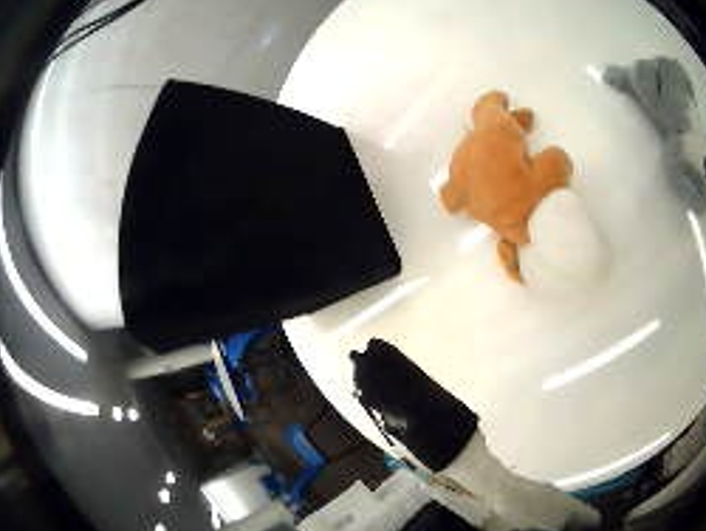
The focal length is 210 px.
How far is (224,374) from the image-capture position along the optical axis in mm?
1728

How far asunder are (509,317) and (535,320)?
0.090 feet

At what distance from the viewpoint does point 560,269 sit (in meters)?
0.096

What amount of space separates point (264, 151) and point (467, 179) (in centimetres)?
19.8

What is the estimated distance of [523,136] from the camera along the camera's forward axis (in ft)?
0.354

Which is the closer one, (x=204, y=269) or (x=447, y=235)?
(x=204, y=269)

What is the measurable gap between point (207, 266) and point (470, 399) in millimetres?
314

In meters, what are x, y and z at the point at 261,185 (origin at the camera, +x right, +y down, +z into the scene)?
(-0.087, -0.074, 0.184)

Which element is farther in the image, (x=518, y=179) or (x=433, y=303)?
(x=433, y=303)

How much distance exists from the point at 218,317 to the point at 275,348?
106.55 inches

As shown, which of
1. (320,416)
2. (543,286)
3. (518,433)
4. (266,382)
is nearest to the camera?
(543,286)

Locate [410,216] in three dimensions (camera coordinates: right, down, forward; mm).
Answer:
(73, -64, 261)

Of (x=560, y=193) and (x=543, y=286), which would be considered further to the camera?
(x=543, y=286)

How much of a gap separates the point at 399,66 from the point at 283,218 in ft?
0.962

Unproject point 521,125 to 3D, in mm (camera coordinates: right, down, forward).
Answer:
(159, -137, 140)

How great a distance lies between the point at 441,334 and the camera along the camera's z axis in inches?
9.63

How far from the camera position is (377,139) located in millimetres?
286

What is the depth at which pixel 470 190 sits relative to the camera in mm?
143

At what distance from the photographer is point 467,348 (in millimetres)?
221

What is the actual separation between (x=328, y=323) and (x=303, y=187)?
0.904ft

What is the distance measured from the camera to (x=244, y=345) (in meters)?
0.832

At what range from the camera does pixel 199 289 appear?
125 millimetres

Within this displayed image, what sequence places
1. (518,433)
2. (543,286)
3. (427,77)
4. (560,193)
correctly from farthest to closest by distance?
(427,77) > (518,433) > (543,286) > (560,193)
